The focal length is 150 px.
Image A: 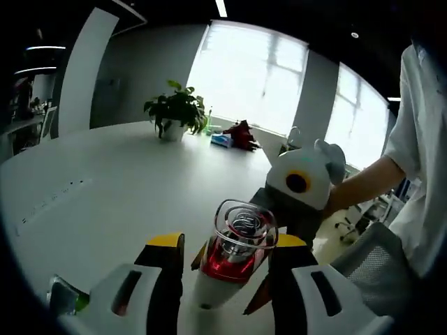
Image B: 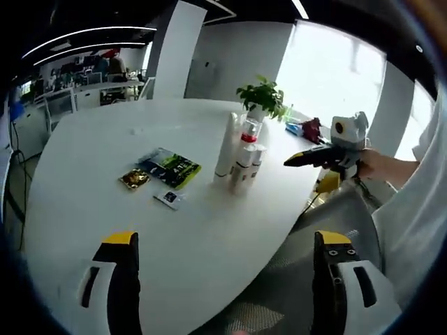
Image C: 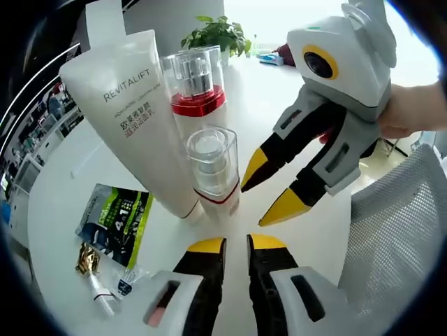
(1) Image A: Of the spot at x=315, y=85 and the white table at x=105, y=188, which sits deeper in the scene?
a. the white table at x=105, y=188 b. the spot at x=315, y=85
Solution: b. the spot at x=315, y=85
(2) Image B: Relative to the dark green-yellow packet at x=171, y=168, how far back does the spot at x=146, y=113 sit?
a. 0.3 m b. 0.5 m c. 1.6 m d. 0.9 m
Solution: a. 0.3 m
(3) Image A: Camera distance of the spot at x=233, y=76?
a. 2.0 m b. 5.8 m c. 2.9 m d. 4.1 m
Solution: a. 2.0 m
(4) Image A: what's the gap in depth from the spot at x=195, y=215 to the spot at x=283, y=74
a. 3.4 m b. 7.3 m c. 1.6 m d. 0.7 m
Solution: c. 1.6 m
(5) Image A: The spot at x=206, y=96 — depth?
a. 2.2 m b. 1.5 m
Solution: a. 2.2 m
